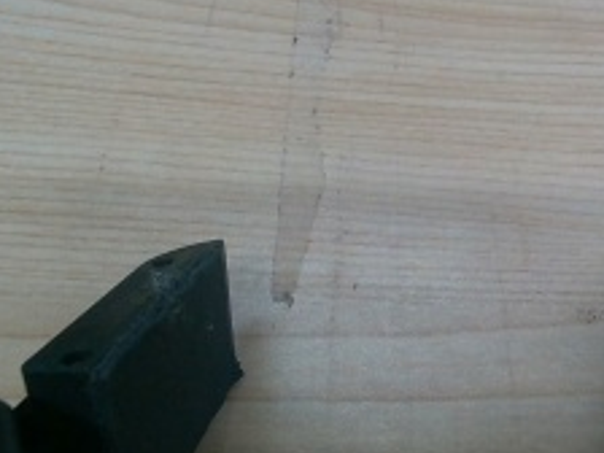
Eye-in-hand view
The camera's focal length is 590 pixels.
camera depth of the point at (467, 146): 4.7 inches
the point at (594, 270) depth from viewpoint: 4.0 inches
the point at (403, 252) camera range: 4.3 inches
